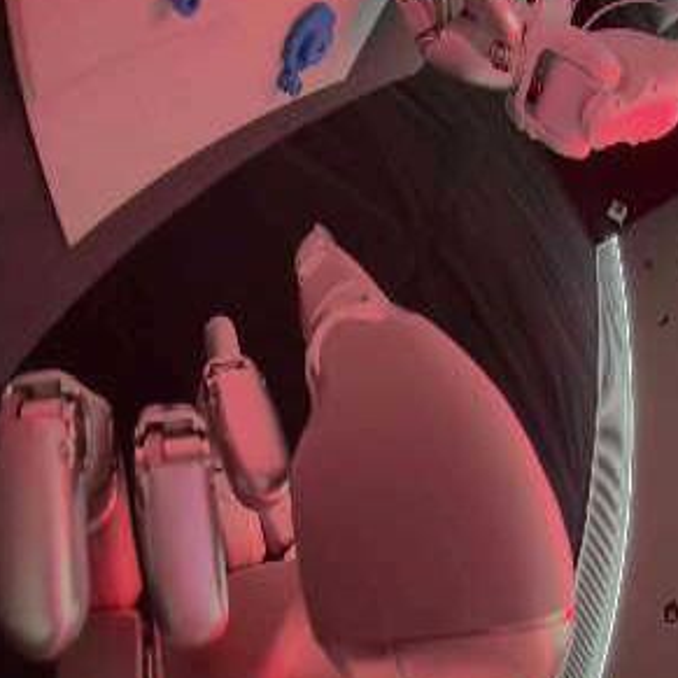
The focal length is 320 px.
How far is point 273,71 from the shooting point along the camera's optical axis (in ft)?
0.848

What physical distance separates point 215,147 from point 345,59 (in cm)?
20.0

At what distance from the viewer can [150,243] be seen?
28.3 centimetres

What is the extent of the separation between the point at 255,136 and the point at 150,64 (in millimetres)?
200

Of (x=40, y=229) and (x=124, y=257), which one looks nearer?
(x=40, y=229)

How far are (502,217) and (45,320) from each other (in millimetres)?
1527

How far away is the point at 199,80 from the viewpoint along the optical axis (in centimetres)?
19.1

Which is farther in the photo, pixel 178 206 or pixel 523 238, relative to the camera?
pixel 523 238

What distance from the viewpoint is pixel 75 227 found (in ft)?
0.565

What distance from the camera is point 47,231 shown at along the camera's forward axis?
0.504 feet

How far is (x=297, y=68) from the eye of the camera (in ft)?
0.867

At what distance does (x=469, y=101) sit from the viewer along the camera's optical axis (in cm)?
149.6

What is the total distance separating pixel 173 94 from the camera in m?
0.179

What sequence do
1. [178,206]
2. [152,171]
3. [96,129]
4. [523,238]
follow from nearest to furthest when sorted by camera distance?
[96,129] < [152,171] < [178,206] < [523,238]

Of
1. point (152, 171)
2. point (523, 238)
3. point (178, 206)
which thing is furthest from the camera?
point (523, 238)

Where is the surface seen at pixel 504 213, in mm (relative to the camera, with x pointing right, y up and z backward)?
(761, 471, -1310)

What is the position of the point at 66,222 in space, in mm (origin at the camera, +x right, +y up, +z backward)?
(-185, 70, -161)

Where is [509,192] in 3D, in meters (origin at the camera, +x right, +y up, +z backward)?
(0.851, 0.596, -1.401)

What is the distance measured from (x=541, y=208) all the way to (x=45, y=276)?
2080 mm

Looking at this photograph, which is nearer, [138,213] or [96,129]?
[96,129]

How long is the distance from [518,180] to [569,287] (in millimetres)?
560

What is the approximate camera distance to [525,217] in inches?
56.15

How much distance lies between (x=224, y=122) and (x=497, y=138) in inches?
70.16
